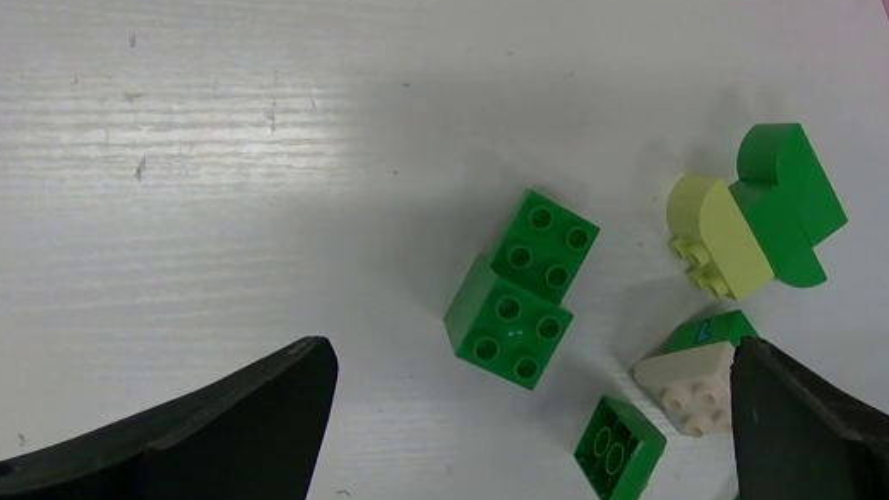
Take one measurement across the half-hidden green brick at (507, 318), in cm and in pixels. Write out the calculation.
Physical size ≈ 3.0 cm
Edges: (481, 367), (524, 289)
Size in the image = √((524 − 481)² + (367 − 289)²) = 89 px
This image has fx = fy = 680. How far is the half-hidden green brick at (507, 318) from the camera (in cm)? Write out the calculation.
Depth = focal length × physical size ÷ size in the image = 680 × 3.0 ÷ 89 = 22.9 cm
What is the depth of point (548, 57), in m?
0.26
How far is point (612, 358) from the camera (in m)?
0.30
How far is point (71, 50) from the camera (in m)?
0.23
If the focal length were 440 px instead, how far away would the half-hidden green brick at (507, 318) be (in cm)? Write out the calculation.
Depth = focal length × physical size ÷ size in the image = 440 × 3.0 ÷ 89 = 14.8 cm
